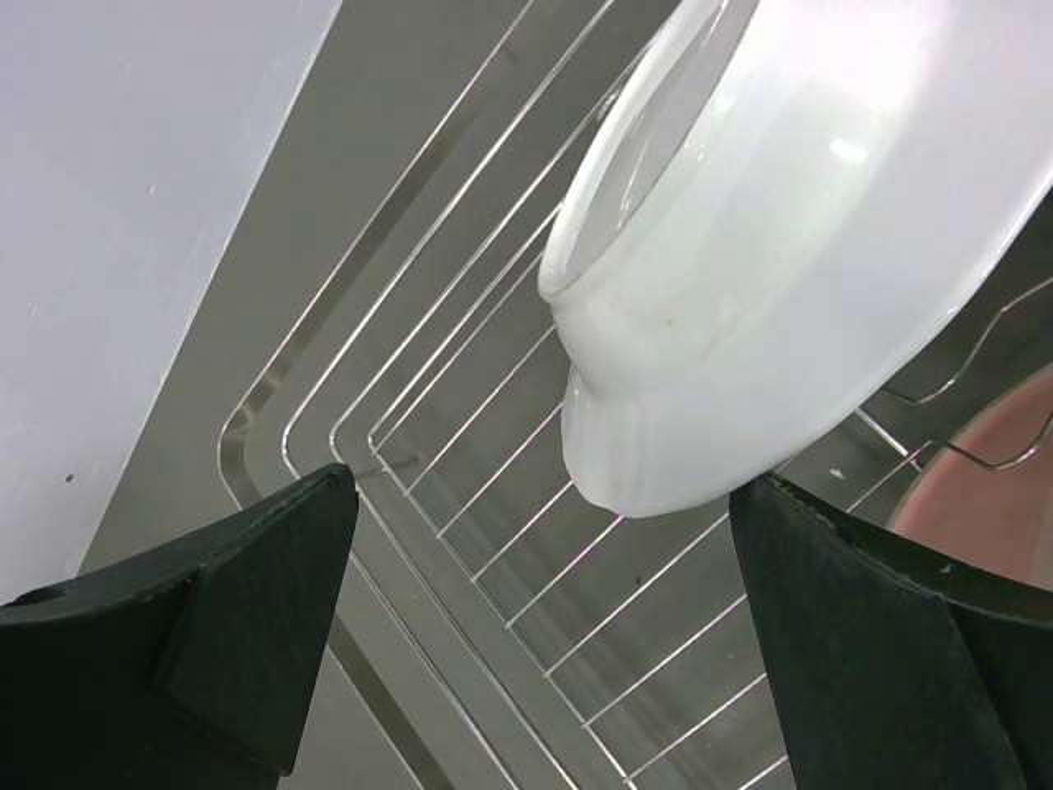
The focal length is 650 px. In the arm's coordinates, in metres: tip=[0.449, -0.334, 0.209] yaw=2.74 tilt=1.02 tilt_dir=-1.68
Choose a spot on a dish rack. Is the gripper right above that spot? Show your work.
Dish rack: at (598, 624)
Going straight down, the gripper lands at: (574, 475)
Error right in the picture ≈ -0.057 m, ignoring height (the point only appears right of the landing spot because of the viewpoint)
Error up in the picture ≈ -0.084 m
Picture right, in the arm's axes = (cos(yaw), sin(yaw)) = (cos(2.74), sin(2.74)) = (-0.920, 0.391)
Picture up, in the arm's axes = (-sin(yaw), cos(yaw)) = (-0.391, -0.920)
Move = error right × picture right + error up × picture up = -0.057 × (-0.920, 0.391) + (-0.084) × (-0.391, -0.920) = (0.085, 0.055) m
Goal = tip + move = (0.449, -0.334) + (0.085, 0.055) = (0.534, -0.279) m
Length of the move = √(0.085² + 0.055²) = 0.101 m
Lined up (within 0.02 m)? 0.101 ≥ 0.02, so no
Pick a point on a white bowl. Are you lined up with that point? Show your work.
White bowl: at (810, 173)
Going straight down, the gripper lands at: (574, 475)
Error right in the picture ≈ 0.061 m
Error up in the picture ≈ 0.052 m
Picture right, in the arm's axes = (cos(yaw), sin(yaw)) = (cos(2.74), sin(2.74)) = (-0.920, 0.391)
Picture up, in the arm's axes = (-sin(yaw), cos(yaw)) = (-0.391, -0.920)
Move = error right × picture right + error up × picture up = 0.061 × (-0.920, 0.391) + 0.052 × (-0.391, -0.920) = (-0.076, -0.024) m
Goal = tip + move = (0.449, -0.334) + (-0.076, -0.024) = (0.373, -0.358) m
Length of the move = √((-0.076)² + (-0.024)²) = 0.080 m
Lined up (within 0.02 m)? 0.080 ≥ 0.02, so no
